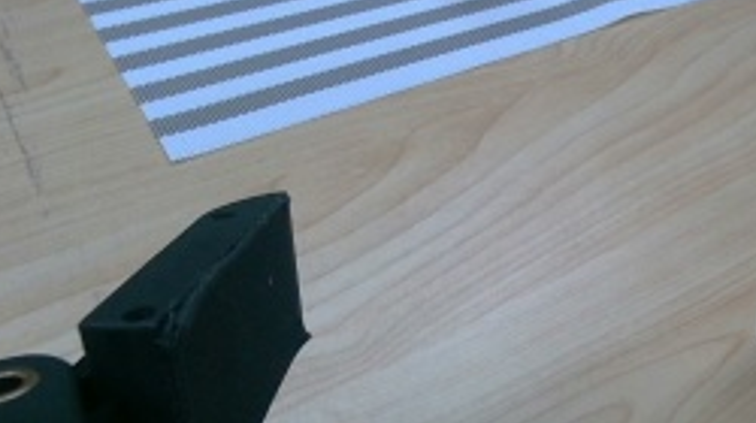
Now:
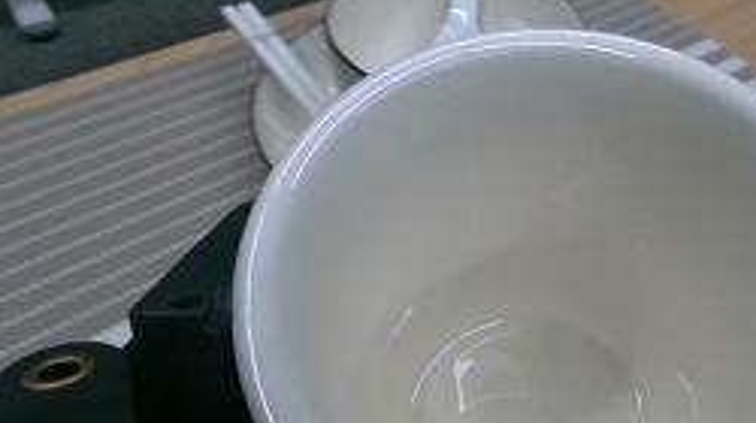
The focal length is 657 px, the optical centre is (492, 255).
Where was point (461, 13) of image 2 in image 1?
out of view
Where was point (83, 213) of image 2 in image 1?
out of view
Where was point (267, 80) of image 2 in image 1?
out of view
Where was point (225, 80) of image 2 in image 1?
out of view
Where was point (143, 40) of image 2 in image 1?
out of view
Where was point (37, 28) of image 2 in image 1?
out of view
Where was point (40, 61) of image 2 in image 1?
out of view
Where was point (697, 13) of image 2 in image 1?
out of view
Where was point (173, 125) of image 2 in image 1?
out of view
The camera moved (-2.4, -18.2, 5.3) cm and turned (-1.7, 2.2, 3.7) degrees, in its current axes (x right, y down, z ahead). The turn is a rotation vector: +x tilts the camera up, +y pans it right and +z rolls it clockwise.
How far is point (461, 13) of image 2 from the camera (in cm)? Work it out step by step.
In image 1: out of view, so can't triangulate
Depth by eye: about 32.0 cm
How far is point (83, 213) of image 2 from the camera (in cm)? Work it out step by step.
In image 1: out of view, so can't triangulate
Depth by eye: about 29.3 cm
